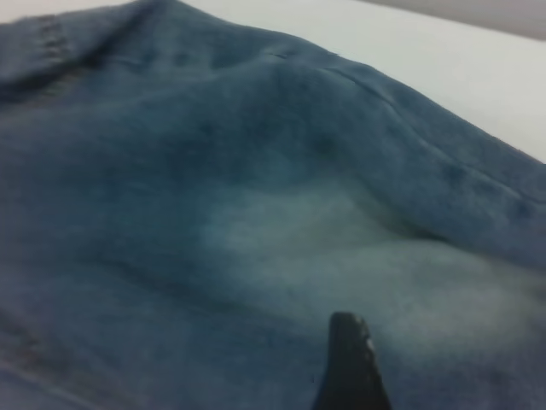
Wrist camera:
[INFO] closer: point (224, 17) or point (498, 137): point (498, 137)
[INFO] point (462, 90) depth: 0.30 m
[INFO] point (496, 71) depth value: 0.30 m
